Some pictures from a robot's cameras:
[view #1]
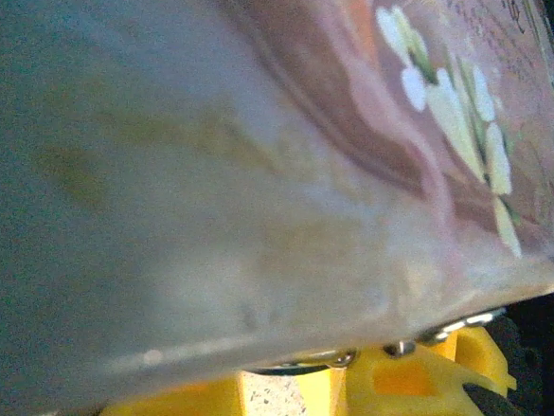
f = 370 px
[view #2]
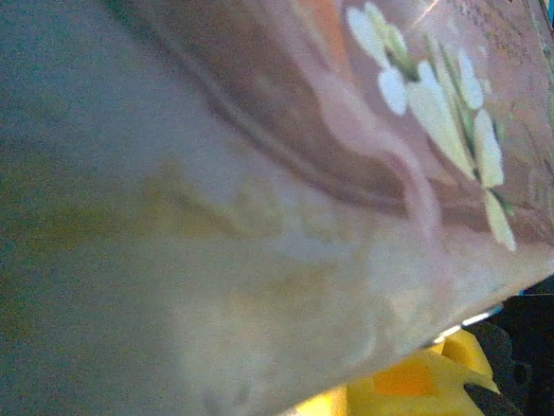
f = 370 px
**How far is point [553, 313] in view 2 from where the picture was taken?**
12.1 cm

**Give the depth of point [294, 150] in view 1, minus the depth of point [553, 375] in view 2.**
-5.6 cm

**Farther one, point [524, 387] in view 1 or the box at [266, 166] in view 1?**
Point [524, 387] in view 1

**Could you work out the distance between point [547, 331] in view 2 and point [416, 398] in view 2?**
9.1 cm

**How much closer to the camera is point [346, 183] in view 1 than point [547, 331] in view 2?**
5.7 cm

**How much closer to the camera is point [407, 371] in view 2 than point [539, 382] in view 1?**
5.0 cm

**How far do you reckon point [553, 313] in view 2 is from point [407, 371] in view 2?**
8.7 cm

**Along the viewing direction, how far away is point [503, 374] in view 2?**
11.3 cm

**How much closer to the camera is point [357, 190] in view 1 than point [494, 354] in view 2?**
5.1 cm

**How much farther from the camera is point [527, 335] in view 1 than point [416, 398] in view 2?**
6.5 cm

